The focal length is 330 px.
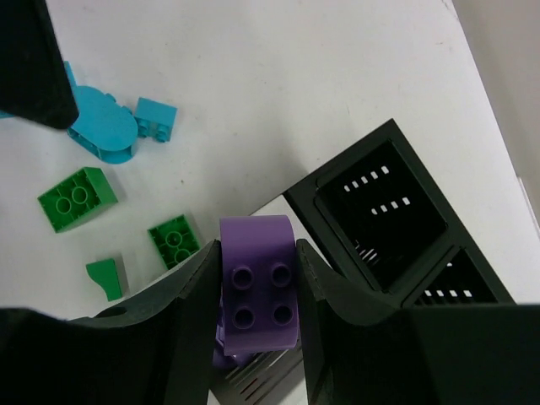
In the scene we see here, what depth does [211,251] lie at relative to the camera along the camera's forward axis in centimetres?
12.6

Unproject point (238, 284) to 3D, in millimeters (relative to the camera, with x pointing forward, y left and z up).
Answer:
(133, 13, -32)

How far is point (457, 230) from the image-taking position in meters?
0.237

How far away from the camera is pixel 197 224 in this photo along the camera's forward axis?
11.85 inches

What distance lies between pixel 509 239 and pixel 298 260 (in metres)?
0.459

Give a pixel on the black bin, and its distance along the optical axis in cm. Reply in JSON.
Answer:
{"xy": [384, 139], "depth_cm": 23.1}

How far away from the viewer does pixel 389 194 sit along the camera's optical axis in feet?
0.859

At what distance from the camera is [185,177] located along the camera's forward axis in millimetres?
307

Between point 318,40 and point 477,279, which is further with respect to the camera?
point 318,40

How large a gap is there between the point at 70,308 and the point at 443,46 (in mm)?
579

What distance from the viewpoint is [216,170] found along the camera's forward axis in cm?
32.0

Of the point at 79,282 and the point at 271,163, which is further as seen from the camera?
the point at 271,163

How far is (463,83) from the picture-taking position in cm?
49.7

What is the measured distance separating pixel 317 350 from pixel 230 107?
0.989ft

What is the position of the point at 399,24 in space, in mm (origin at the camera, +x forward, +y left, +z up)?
(473, -183, 258)

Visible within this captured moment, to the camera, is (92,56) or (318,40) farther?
(318,40)

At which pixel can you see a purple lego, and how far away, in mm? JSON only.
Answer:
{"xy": [257, 291], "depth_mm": 135}

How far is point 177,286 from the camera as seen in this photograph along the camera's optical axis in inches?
3.64

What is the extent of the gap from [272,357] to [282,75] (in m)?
0.292
